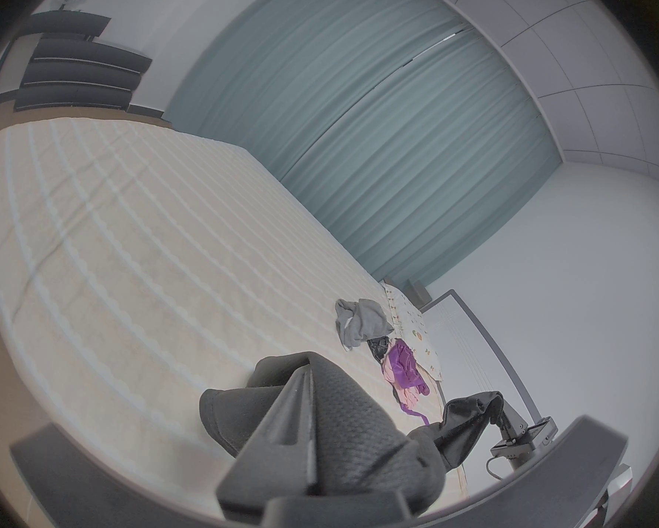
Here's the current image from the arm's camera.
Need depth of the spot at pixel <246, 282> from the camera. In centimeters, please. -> ~43.1 centimeters
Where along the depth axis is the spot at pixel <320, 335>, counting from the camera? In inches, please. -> ~20.5 inches
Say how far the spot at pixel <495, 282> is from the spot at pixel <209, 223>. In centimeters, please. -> ~180.0 centimeters
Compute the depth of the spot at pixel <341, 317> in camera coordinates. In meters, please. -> ~0.631 meters
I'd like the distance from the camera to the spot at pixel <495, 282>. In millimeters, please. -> ~1218 millimeters
